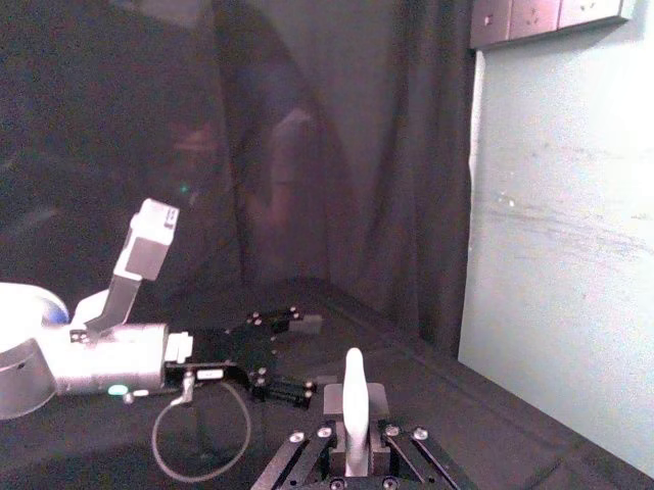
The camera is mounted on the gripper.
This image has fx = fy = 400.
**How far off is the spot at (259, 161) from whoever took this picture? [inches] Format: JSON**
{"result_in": 31.2}

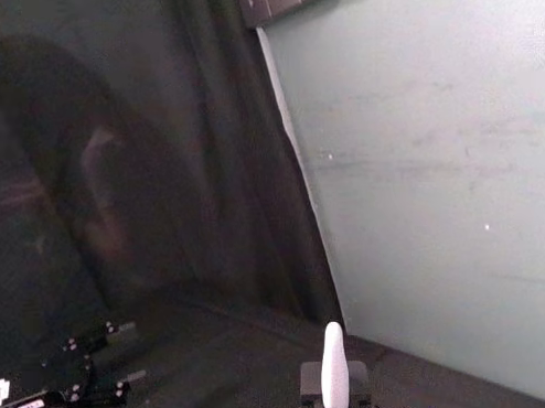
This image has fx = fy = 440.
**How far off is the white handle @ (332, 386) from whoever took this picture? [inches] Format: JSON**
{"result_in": 5.4}

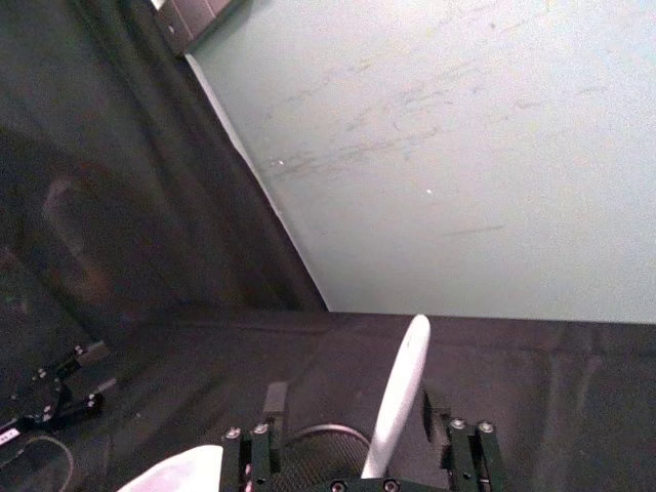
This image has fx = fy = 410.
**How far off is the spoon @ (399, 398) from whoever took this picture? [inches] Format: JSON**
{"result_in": 6.2}

